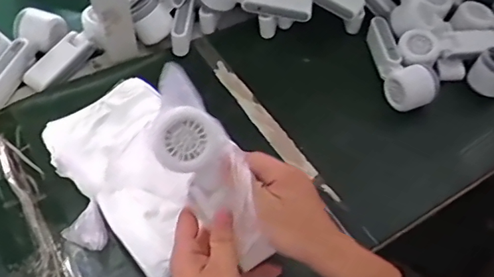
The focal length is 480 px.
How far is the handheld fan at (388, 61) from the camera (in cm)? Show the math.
Opposite edges: (367, 33), (432, 101)
Real size ≈ 13.7 cm
Apparent size = sqrt((432 - 367)^2 + (101 - 33)^2) = 94 px
Distance = focal length * real size / apparent size = 480 * 13.7 / 94 = 70.0 cm
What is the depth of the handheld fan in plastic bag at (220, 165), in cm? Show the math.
Opposite edges: (158, 84), (274, 253)
Real size ≈ 18.1 cm
Apparent size = sqrt((274 - 158)^2 + (253 - 84)^2) = 205 px
Distance = focal length * real size / apparent size = 480 * 18.1 / 205 = 42.4 cm
